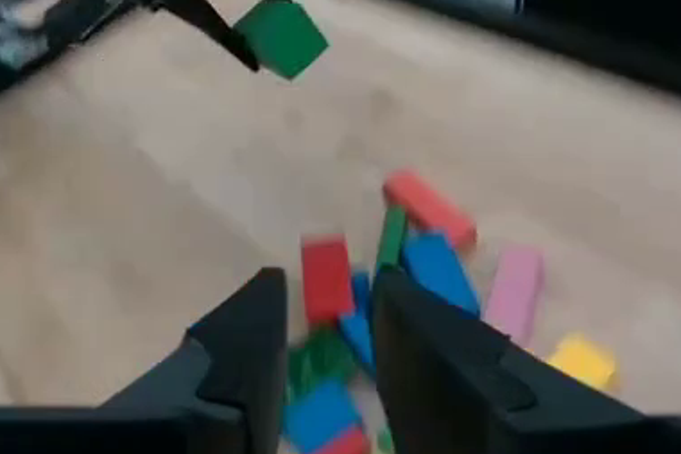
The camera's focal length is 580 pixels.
To list the small red plastic block at <432, 210> ahead of the green block at <278, 29> when naming things across the image from one edge to the other, which edge, left or right, do you begin at?
1. left 2. right
2. right
After the wrist spins the camera half a turn around its viewing axis, where would the green block at <278, 29> be relative to the small red plastic block at <432, 210>: right or left?
1. left 2. right
2. right
